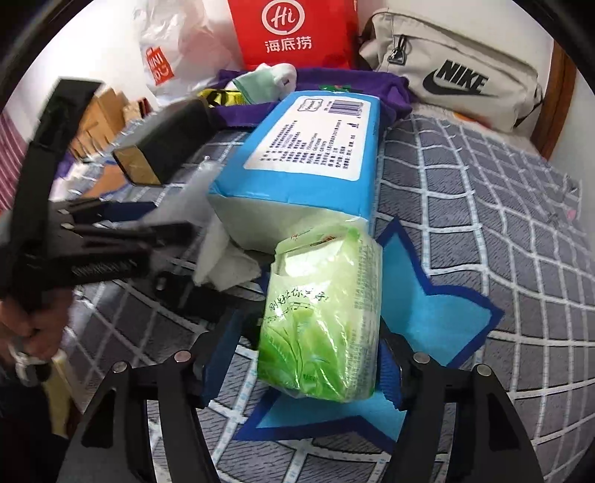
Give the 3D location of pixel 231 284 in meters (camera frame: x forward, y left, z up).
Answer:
(0.140, 0.045, -0.020)

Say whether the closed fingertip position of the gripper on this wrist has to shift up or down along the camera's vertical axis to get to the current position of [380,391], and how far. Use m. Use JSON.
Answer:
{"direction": "down", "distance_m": 0.034}

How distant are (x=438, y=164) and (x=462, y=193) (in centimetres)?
4.5

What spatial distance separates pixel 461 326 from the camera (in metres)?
0.10

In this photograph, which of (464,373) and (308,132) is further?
(308,132)

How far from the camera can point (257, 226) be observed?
12.7 cm

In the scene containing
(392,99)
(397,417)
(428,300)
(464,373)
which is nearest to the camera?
(464,373)

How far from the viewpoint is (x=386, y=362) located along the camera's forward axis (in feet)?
0.26

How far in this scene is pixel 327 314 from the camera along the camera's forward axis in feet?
0.28

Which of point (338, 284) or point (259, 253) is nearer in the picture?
point (338, 284)

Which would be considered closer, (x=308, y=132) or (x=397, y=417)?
(x=397, y=417)

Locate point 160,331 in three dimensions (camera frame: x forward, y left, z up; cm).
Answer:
(13.0, 9.9, -5.5)

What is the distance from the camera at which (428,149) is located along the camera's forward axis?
0.663 ft

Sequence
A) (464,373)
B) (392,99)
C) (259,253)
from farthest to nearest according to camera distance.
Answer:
(392,99) → (259,253) → (464,373)

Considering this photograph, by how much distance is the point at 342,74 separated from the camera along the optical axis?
12.23 inches

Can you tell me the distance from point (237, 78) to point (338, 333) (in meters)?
0.33

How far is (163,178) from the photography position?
0.21m

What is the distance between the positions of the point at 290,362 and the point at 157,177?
9.30 inches

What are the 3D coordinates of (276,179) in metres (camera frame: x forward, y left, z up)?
(0.111, 0.013, 0.037)

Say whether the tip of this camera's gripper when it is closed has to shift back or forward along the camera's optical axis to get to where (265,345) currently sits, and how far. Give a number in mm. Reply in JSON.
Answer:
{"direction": "back", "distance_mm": 37}

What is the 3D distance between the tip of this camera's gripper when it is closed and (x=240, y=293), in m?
0.04

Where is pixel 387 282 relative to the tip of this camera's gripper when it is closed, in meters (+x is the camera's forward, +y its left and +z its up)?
(0.003, -0.051, 0.018)

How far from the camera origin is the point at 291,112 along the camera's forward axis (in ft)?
0.50

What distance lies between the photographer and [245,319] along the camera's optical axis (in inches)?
5.04

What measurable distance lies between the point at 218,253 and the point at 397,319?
4.56 inches

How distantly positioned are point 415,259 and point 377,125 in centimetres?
10.0

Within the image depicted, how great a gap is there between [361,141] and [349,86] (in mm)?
293
